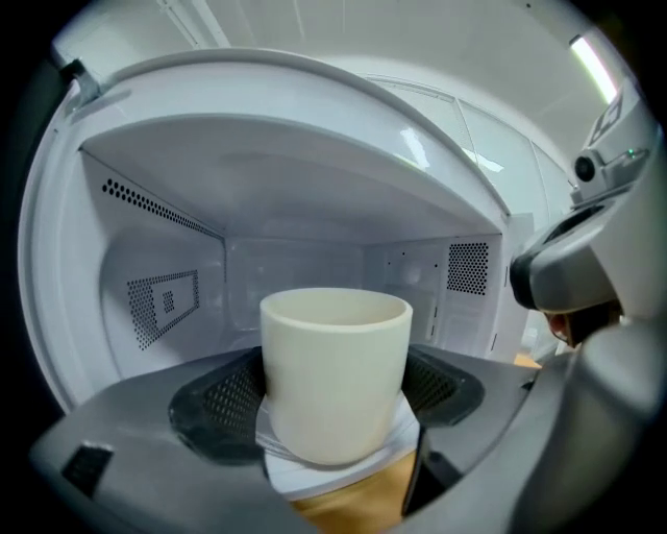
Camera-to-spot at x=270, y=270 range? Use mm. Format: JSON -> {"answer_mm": 293}
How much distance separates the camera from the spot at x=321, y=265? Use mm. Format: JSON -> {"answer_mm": 328}
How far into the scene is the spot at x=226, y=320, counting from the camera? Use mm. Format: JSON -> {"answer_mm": 250}
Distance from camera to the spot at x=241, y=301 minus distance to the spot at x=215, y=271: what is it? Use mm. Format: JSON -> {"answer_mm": 47}
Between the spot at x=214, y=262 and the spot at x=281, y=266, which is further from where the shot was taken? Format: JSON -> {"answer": "spot at x=281, y=266"}
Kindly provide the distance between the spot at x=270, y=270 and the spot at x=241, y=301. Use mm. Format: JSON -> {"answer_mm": 84}
